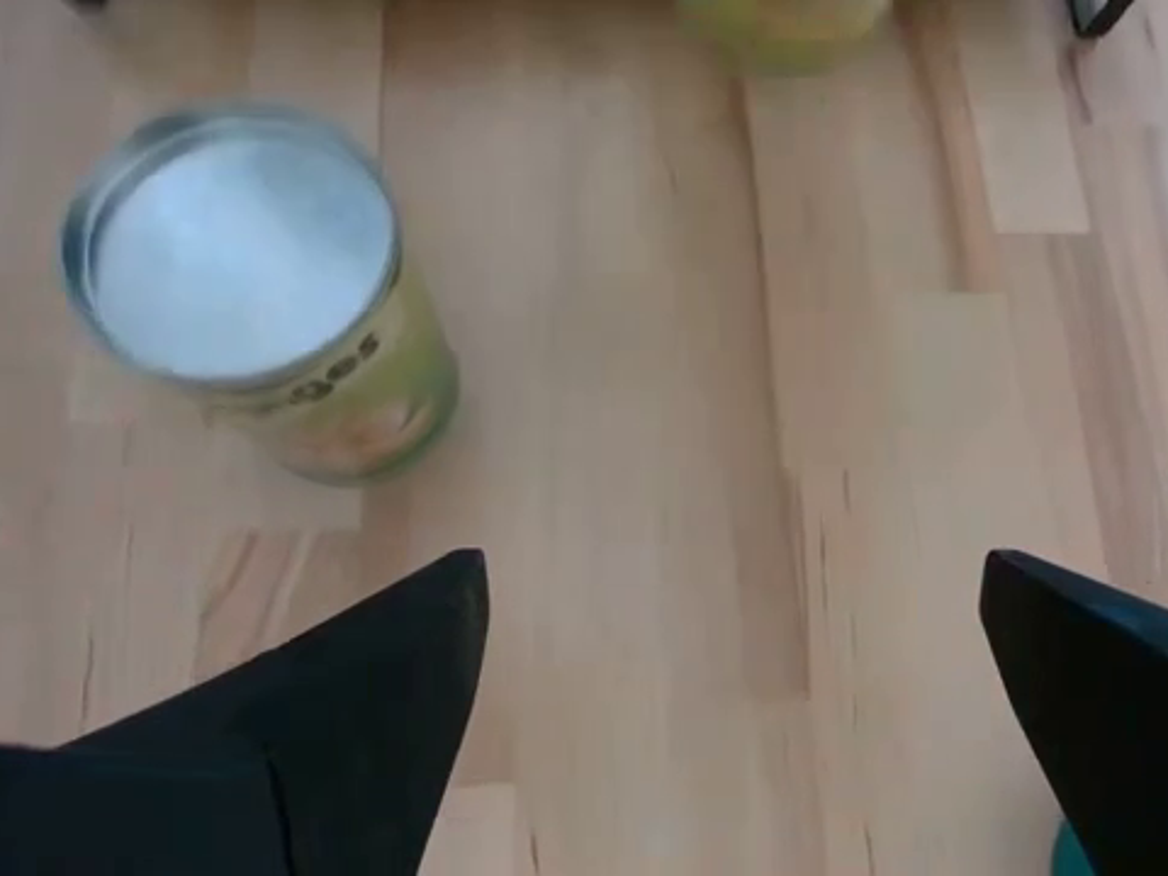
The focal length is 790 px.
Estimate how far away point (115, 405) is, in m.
0.250
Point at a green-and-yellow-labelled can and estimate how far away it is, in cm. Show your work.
Location: (239, 268)
Edges: (202, 398), (363, 152)
Span in the image = √((363 − 202)² + (398 − 152)²) = 294 px
True span ≈ 6.4 cm
Distance = focal length × true span / span in the image = 790 × 6.4 / 294 = 17.2 cm
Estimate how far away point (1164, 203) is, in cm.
31.9
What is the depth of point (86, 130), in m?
0.273
